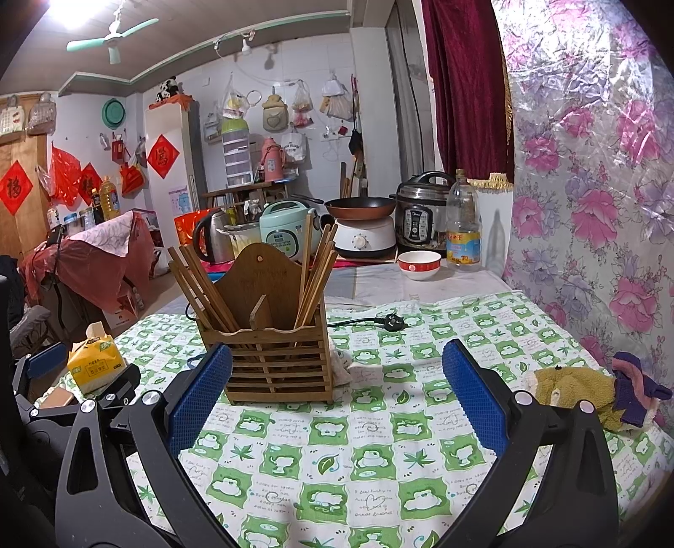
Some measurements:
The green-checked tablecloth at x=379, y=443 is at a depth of 22.4cm.
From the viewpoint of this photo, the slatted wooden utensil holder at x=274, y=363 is 27.4cm away.
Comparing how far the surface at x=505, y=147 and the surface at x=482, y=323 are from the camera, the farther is the surface at x=505, y=147.
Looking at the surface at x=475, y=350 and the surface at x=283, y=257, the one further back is the surface at x=475, y=350.
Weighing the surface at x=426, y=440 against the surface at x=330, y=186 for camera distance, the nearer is the surface at x=426, y=440.
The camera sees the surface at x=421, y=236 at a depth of 82.7cm.
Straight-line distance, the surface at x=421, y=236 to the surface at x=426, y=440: 70.1cm.
